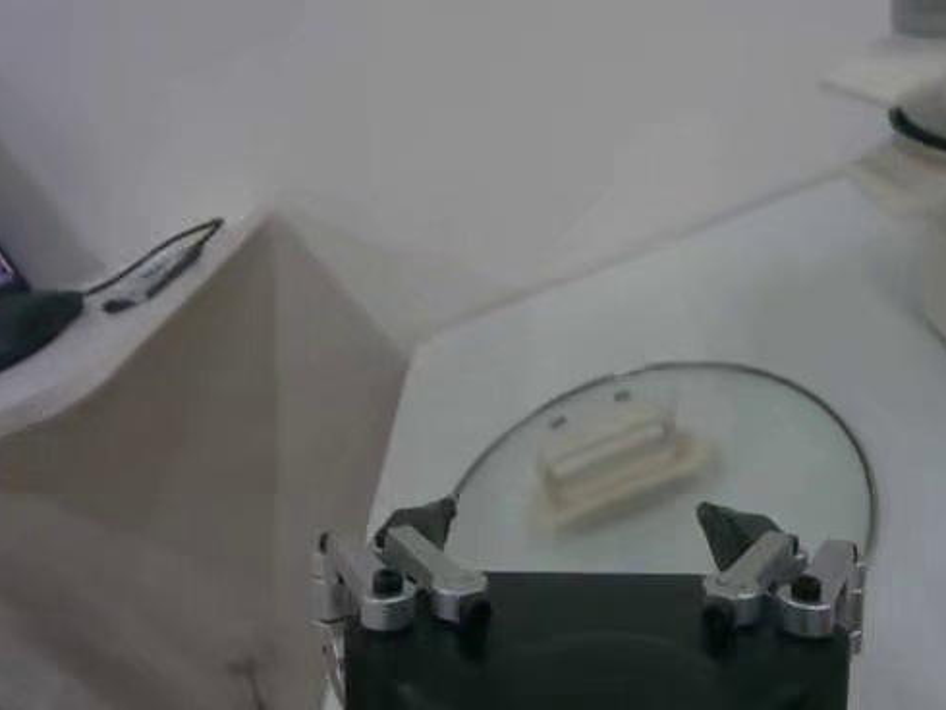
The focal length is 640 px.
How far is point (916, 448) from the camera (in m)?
0.36
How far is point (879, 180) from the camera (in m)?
0.35
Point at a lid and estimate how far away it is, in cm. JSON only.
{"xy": [674, 435], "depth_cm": 37.5}
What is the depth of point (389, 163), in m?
0.64
